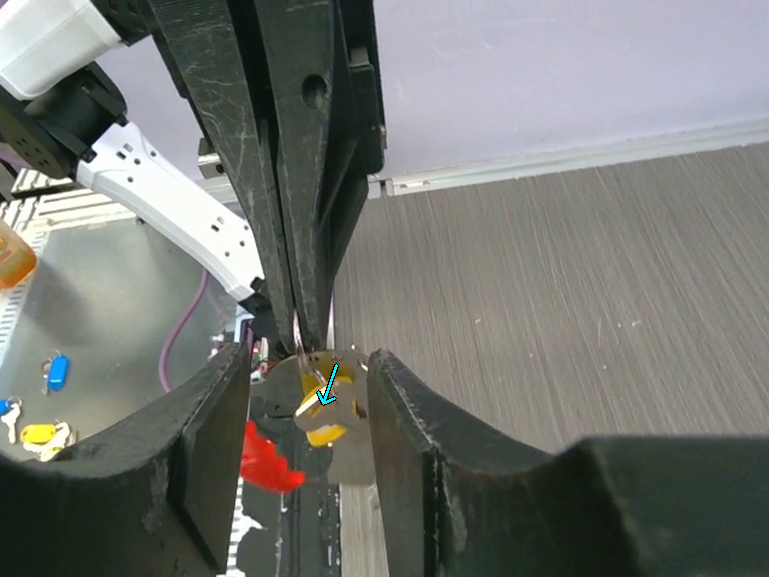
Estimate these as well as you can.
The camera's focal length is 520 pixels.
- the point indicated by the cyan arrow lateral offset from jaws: Right 5mm
